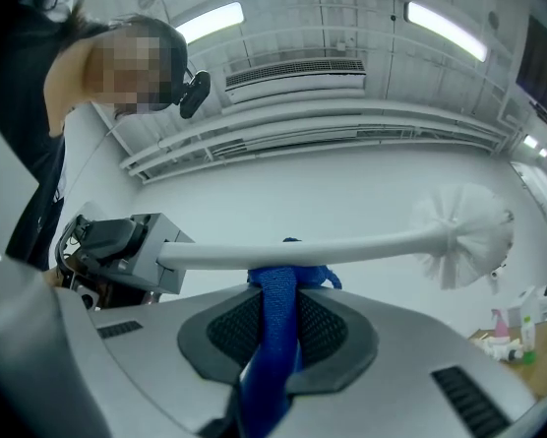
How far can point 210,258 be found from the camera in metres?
0.10

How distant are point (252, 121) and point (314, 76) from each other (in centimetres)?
71.1

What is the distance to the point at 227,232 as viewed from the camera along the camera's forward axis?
1.16 metres

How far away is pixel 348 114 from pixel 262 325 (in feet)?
5.53

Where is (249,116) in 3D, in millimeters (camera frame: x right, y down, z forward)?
(-231, -926, 1175)

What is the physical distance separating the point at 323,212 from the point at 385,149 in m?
1.16

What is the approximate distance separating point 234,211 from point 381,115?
167.5 cm

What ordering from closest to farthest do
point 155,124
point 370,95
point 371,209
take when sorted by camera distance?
point 371,209
point 370,95
point 155,124

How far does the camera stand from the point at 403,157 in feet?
3.87

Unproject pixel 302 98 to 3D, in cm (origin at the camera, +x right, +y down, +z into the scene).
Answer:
(24.8, -107.9, 108.4)

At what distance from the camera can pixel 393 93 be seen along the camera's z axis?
1.00 m

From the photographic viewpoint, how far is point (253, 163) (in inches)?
62.22

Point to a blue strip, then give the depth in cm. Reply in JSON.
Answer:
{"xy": [275, 337], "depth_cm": 8.6}

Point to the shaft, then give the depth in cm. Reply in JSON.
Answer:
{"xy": [316, 252], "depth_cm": 9.1}

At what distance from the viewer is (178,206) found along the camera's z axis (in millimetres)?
1500

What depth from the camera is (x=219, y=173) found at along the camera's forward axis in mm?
1628

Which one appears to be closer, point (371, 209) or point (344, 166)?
point (371, 209)

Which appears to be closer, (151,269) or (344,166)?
(151,269)

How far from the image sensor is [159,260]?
104mm
